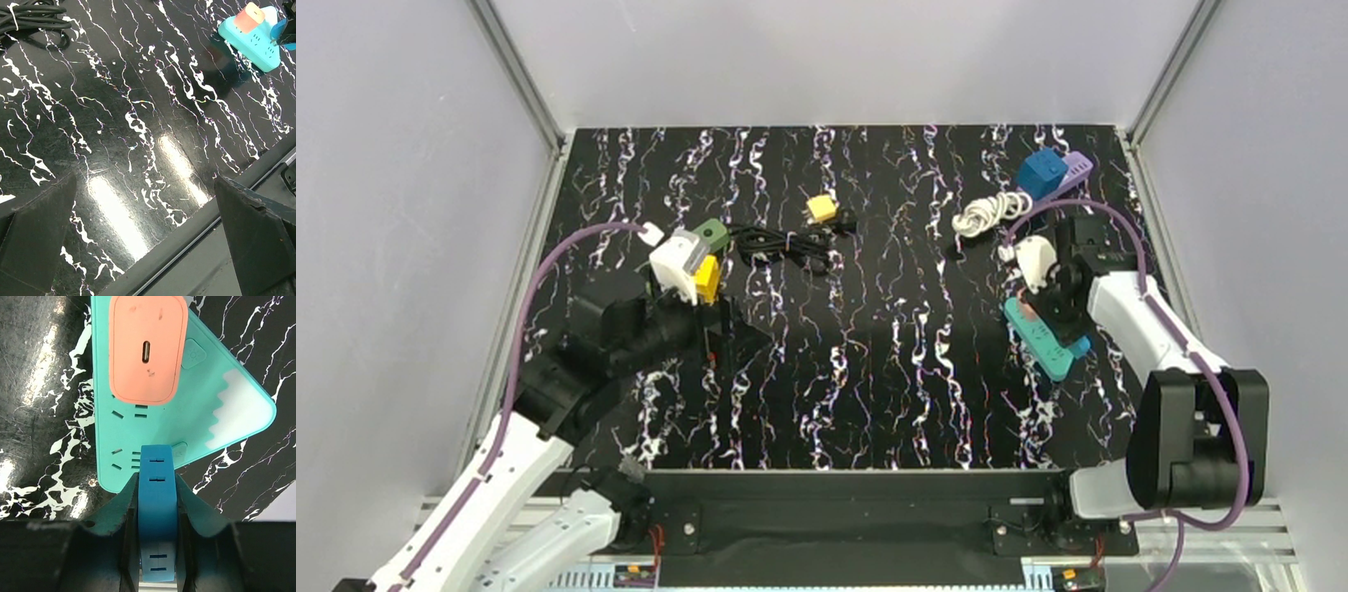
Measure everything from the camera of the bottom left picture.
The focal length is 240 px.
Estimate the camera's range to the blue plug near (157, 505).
9.7 cm.

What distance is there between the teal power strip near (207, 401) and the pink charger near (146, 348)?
6.5 cm.

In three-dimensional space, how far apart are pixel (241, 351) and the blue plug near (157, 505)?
14.0 cm.

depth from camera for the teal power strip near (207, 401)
14.3 cm.

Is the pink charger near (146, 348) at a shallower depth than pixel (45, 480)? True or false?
True.

